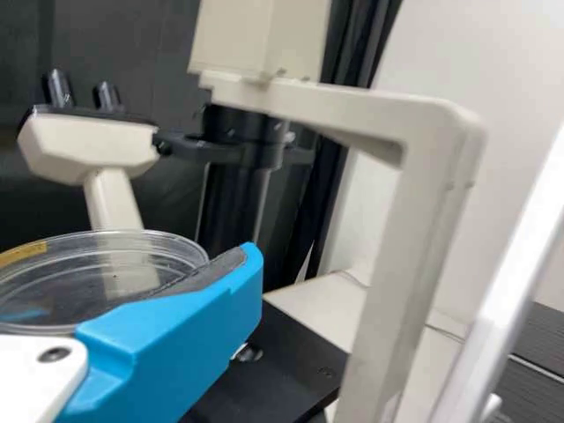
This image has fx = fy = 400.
* **distance from the surface at (x=299, y=92) to the surface at (x=312, y=38) (cm):** 6
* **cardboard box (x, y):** cardboard box not visible
* **camera-to-microscope at (x=414, y=203) distance (cm):** 19
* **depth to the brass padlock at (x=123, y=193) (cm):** not in frame
